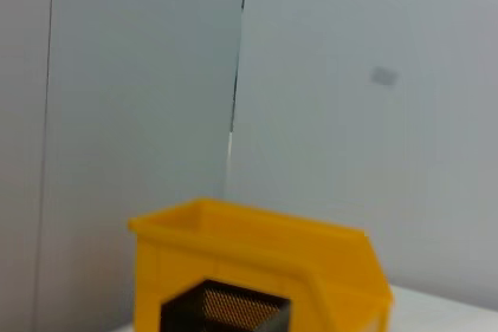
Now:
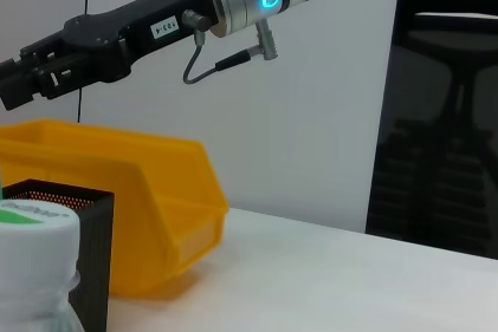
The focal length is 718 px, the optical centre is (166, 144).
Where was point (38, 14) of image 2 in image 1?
[195, 91]
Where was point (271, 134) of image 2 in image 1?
[430, 209]
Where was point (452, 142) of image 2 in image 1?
out of view
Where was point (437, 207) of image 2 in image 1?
out of view
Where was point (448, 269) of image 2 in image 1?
out of view
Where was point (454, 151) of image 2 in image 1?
out of view
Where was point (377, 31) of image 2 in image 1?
out of view
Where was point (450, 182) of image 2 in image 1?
out of view
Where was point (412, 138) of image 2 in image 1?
out of view
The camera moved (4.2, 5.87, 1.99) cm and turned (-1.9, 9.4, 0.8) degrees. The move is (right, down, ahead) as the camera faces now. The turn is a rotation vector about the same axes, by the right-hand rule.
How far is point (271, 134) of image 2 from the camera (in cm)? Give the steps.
Same point in image 1: (430, 209)
Lens distortion: small
Corrected for the turn = (430, 209) rotated by (1.9, -9.4, -0.8) degrees = (303, 180)
Disparity in y = 180 − 134 = 46 px
Pixels from centre = 180 − 144 = 36 px
Depth = (focal length × move down − pixels from centre × move ahead) / disparity = (718 × 5.87 − 36 × 1.99) / 46 = (4214.66 − 71.64) / 46 = 4143.02 / 46 = 90.1 cm
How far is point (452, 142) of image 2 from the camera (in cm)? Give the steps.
Same point in image 1: out of view, so can't triangulate
Depth by eye ≈ 170.0 cm
